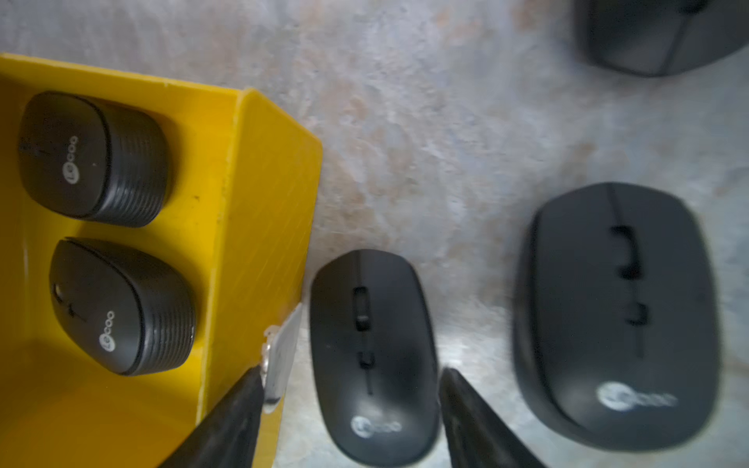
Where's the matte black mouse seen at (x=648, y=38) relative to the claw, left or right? right
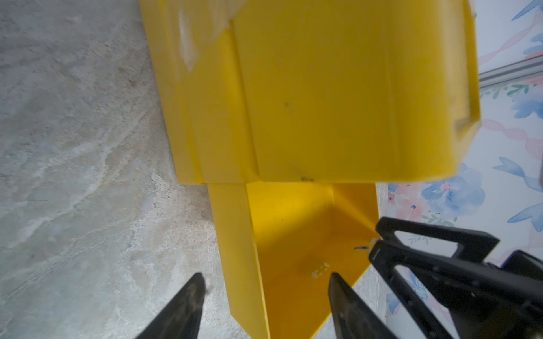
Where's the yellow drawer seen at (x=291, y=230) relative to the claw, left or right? right
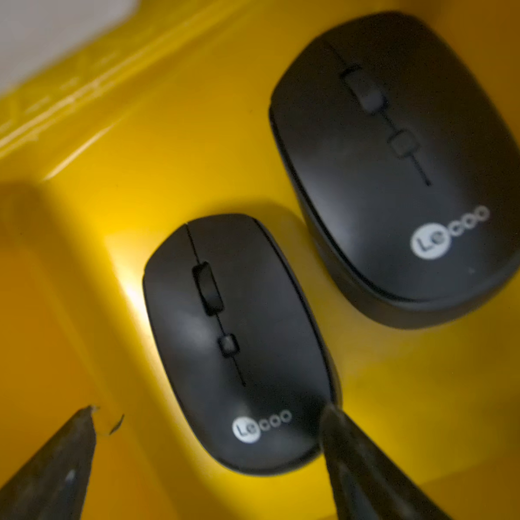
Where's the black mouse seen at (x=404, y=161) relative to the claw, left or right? right
